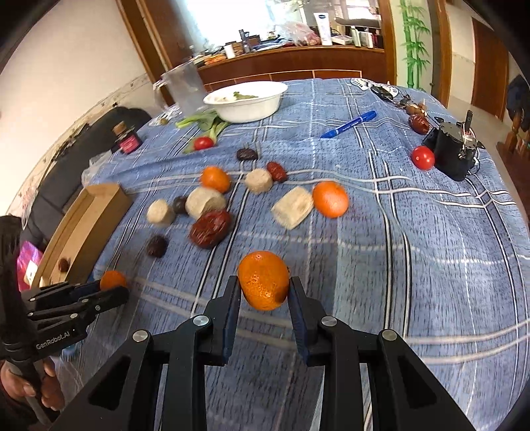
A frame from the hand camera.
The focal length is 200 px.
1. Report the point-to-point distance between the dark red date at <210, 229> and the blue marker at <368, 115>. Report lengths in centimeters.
29.9 centimeters
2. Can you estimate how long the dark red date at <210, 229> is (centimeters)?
4.1 centimeters
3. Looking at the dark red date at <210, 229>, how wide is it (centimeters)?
2.9 centimeters
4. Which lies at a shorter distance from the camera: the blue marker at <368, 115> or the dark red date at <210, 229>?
the dark red date
